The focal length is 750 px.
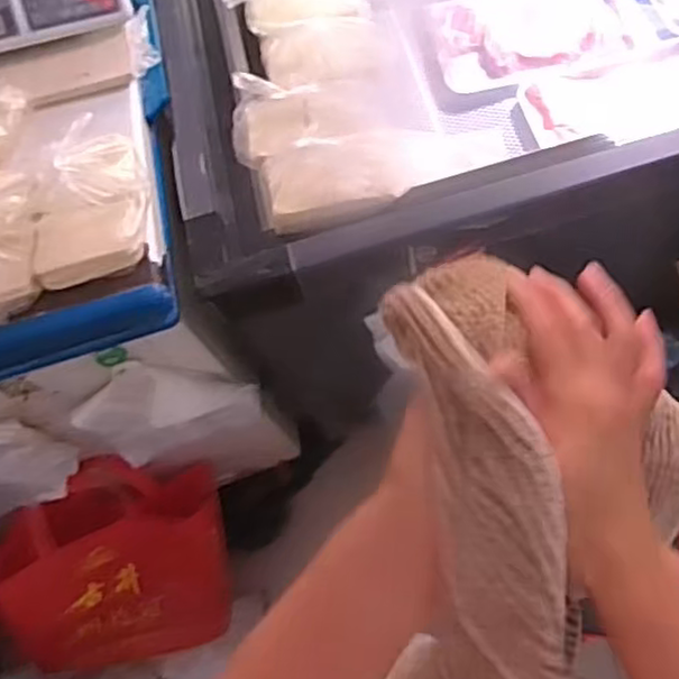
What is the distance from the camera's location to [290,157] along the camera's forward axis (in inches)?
36.09

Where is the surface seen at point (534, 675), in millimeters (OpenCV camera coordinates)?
(105, 169, 420)

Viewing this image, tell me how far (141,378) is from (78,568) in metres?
0.525

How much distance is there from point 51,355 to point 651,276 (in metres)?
0.917

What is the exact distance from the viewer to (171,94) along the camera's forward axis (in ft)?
3.486

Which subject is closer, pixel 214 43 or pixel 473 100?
pixel 214 43

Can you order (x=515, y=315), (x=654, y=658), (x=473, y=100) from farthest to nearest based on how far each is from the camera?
(x=473, y=100), (x=515, y=315), (x=654, y=658)

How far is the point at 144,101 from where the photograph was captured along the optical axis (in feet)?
3.437

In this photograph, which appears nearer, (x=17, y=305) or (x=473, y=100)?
(x=17, y=305)

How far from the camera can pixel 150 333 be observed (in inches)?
38.87

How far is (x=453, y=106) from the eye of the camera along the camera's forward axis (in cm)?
142.8

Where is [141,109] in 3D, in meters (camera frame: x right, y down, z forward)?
(-0.266, -0.320, 1.041)

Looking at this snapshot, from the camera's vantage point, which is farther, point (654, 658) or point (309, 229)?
point (309, 229)

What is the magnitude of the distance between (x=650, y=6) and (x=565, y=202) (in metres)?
0.558

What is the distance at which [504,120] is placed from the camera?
1.393 meters

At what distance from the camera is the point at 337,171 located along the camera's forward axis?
36.29 inches

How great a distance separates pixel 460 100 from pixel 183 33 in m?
0.562

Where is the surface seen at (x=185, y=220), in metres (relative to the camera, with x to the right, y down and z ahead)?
(-0.190, -0.159, 0.990)

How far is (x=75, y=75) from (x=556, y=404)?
887 mm

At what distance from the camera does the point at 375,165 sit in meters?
0.938

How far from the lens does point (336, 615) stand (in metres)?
0.432

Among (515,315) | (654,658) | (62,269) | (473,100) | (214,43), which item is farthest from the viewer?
(473,100)

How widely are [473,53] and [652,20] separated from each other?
40.0 cm
